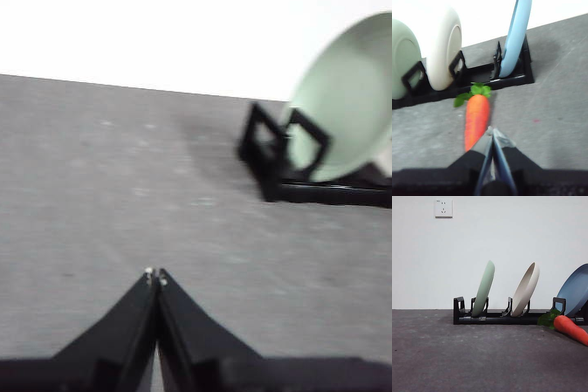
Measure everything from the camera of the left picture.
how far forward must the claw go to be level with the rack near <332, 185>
roughly 12.7 inches
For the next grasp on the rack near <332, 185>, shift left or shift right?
right
